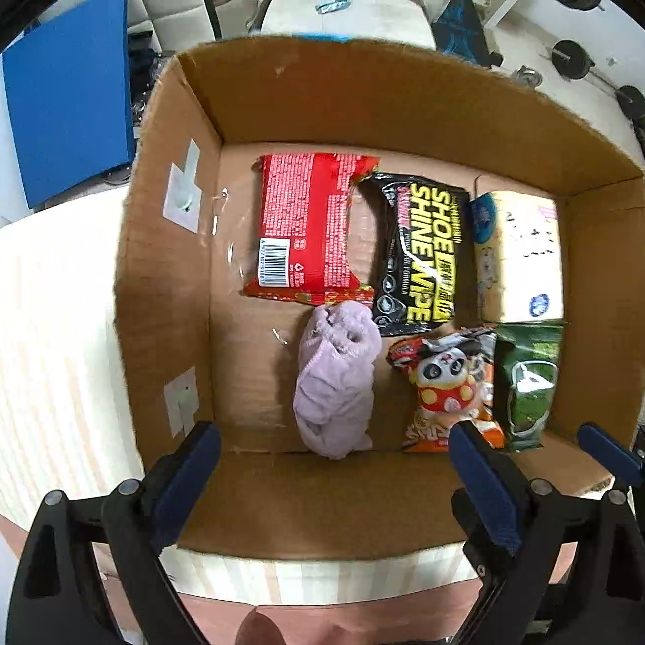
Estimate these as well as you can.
[request] Would a rightward swipe starting at the black shoe-wipe pack at (423, 258), as seen by the camera, head toward the cream tissue pack at (520, 258)?
[reply] Yes
[request] If the robot must leave behind whichever item appears nearer the bottom of the photo, which of the green pack at (530, 382) or the black shoe-wipe pack at (423, 258) does it take?
[reply] The black shoe-wipe pack
[request] Sliding the red packet at (311, 228) toward the black shoe-wipe pack at (423, 258)? Push it right or left, as the camera sees it?
[reply] Right
